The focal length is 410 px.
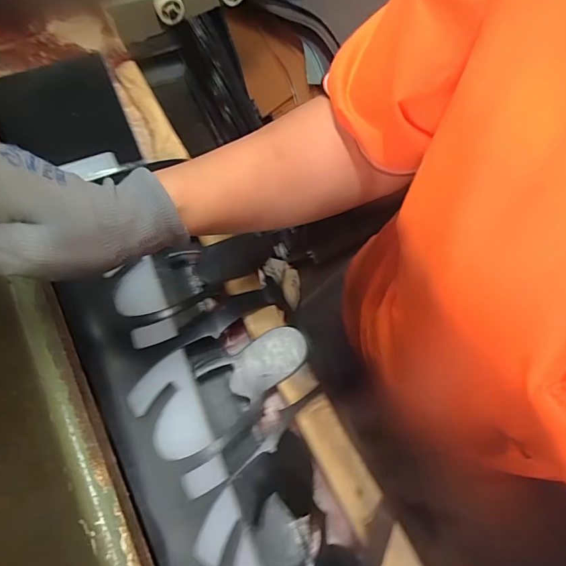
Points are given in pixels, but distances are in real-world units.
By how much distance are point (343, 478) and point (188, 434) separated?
13.3 cm

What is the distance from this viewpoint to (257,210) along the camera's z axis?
293mm

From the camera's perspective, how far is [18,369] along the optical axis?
0.920ft

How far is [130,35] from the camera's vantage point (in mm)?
703

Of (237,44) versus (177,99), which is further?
(177,99)

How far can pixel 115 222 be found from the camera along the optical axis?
230mm

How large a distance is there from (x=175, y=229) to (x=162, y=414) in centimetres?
17.2

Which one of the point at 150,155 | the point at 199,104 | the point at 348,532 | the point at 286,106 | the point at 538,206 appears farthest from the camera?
the point at 199,104

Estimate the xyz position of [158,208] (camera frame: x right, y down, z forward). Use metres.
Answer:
(-0.075, -0.045, 0.250)

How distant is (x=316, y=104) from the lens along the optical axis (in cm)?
32.3

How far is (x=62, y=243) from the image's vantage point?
20.8 cm

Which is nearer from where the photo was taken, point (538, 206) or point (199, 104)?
point (538, 206)

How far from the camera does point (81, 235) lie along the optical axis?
21.5cm

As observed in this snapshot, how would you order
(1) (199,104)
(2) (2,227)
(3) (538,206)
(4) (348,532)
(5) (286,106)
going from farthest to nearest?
1. (1) (199,104)
2. (5) (286,106)
3. (4) (348,532)
4. (2) (2,227)
5. (3) (538,206)

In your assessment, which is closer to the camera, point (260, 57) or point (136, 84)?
point (136, 84)

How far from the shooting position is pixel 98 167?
17.14 inches

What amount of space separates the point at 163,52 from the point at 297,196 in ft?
5.406

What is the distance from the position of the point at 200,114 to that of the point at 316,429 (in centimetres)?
152.3

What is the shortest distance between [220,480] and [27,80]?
53.1 cm

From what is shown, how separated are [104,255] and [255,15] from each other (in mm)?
786

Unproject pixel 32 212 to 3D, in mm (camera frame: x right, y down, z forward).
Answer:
(-123, -34, 204)

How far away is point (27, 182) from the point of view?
204 millimetres

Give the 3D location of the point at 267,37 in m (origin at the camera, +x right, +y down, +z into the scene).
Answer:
(-0.030, -0.500, 0.839)
